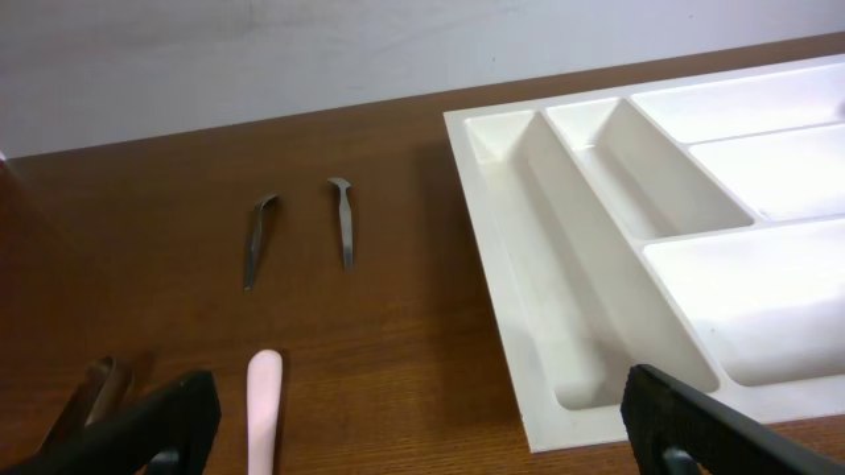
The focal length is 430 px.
Horizontally in the photo, is the path from the tray seen at 655,189 to the pink handle seen at 266,363 to the right or to the left?
Answer:
Left
Moving 20cm along the pointing direction, do the gripper's fingertips overshoot the pink handle seen at 266,363? Yes or no?
Answer:
Yes
I need the image direction: is the pink handle seen at 266,363 up or down from the tray seen at 655,189 in this shot?
Answer:
Down
